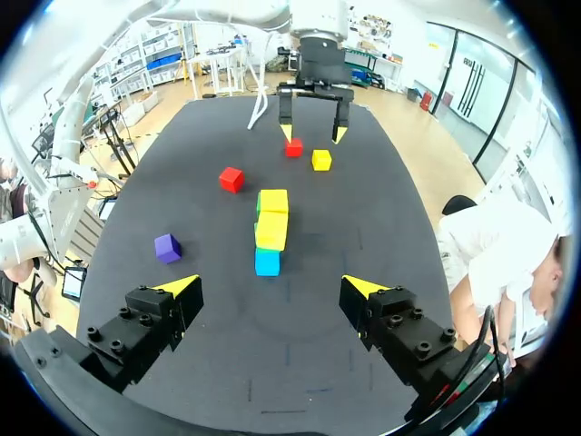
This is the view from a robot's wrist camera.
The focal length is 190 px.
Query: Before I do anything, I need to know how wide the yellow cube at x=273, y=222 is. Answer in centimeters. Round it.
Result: Roughly 3 centimeters.
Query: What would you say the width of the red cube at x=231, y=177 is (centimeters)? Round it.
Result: Approximately 4 centimeters.
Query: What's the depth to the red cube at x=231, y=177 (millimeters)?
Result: The depth is 315 millimeters.
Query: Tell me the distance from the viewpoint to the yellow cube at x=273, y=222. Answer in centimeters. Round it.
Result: 20 centimeters, roughly.
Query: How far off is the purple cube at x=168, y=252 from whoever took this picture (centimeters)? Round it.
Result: It's roughly 23 centimeters from the lens.
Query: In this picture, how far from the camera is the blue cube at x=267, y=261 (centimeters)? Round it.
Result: That's 23 centimeters.
